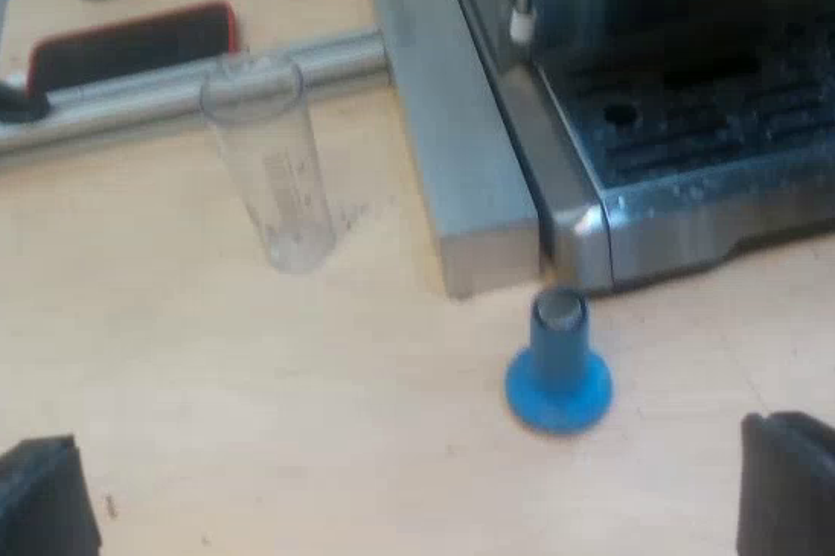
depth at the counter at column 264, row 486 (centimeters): 44
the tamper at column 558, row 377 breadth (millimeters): 43
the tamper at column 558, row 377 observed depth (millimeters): 414
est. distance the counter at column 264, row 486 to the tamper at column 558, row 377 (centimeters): 15
